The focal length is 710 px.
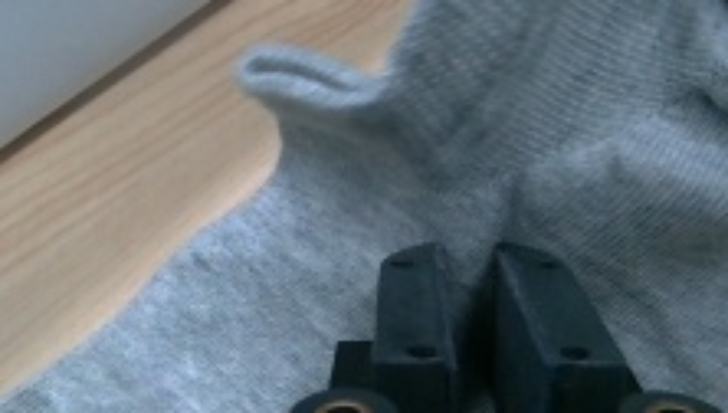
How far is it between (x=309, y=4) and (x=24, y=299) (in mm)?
90

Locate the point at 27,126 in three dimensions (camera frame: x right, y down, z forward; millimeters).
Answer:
(-68, -16, 151)

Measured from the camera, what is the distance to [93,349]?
0.396 feet

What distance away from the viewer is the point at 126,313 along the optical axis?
0.405 ft

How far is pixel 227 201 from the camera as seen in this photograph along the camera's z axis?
0.14 m

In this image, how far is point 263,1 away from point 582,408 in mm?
134

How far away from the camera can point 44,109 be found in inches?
5.96

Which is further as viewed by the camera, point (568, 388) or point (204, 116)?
point (204, 116)

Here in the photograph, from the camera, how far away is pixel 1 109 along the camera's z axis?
0.14m

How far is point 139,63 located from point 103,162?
2.8cm

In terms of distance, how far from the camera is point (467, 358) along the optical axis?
0.10 metres

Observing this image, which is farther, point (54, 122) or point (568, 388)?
point (54, 122)

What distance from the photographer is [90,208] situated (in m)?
0.14

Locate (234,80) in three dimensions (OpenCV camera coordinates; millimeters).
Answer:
(-28, -27, 158)

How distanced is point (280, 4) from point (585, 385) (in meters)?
0.13

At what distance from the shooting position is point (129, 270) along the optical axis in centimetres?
13.2
